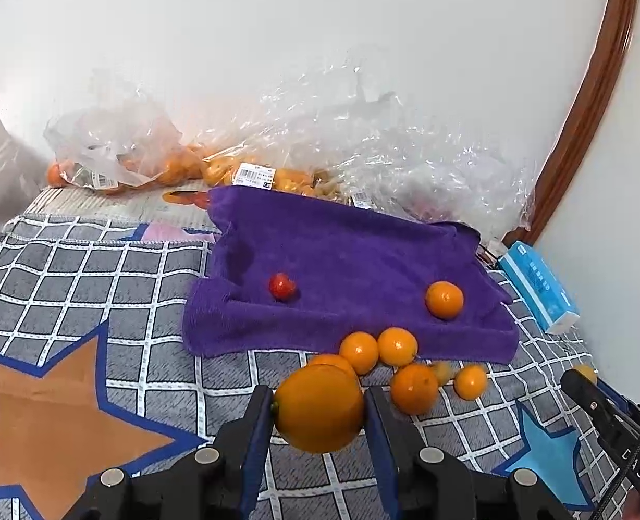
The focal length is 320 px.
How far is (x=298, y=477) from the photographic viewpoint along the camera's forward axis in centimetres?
16.3

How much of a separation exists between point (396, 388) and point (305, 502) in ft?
0.371

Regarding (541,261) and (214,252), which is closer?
(214,252)

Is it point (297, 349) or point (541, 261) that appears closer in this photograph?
point (297, 349)

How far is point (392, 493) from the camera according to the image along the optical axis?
6.2 cm

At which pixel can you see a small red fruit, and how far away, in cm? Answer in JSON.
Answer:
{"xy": [283, 286], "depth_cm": 27.4}

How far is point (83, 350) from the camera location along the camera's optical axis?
0.595ft

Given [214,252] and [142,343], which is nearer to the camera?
[142,343]

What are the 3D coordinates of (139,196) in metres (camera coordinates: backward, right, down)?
(-0.365, -0.231, -0.091)

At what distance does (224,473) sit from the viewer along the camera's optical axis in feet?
0.211

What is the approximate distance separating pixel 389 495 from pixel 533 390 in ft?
1.084

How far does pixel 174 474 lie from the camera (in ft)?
0.193

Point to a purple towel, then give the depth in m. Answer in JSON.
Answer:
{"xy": [349, 270], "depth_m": 0.360}

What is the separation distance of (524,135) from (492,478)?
732 millimetres

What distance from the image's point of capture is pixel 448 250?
43.6 centimetres

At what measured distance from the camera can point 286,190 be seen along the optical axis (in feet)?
1.406

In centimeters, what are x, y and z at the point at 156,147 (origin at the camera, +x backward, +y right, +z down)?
(-35.5, -20.6, -15.2)

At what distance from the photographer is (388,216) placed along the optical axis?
43.7cm

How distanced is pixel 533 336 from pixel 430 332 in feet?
0.739
